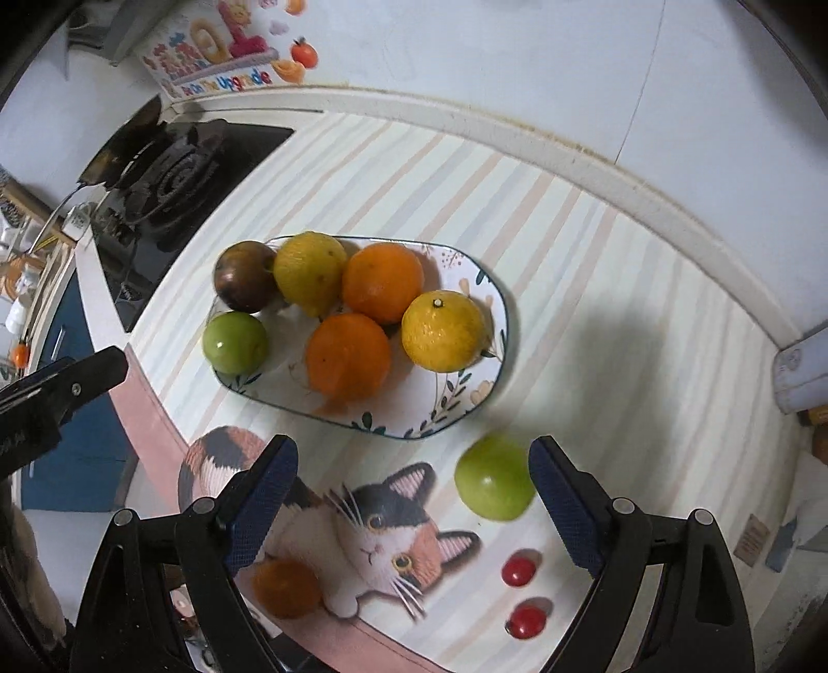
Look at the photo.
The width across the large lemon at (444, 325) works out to 5.6 cm.
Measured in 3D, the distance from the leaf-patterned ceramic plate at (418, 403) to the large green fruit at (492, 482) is 8.4 cm.
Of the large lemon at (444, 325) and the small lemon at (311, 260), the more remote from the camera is the small lemon.
